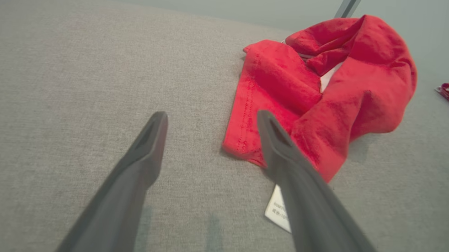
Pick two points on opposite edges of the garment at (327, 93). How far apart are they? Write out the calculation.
Actual span ≈ 15.7 cm
Edges: (240, 74), (404, 111)
Span in the image = √((404 − 240)² + (111 − 74)²) = 168 px
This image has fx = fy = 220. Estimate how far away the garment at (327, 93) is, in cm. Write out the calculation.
Distance from the camera = focal length × actual span / span in the image = 220 × 15.7 / 168 = 20.6 cm
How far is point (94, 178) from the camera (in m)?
0.150
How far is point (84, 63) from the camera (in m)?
0.225
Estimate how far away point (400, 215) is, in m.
0.187
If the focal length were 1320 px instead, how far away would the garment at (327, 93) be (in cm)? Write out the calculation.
Distance from the camera = focal length × actual span / span in the image = 1320 × 15.7 / 168 = 123.4 cm
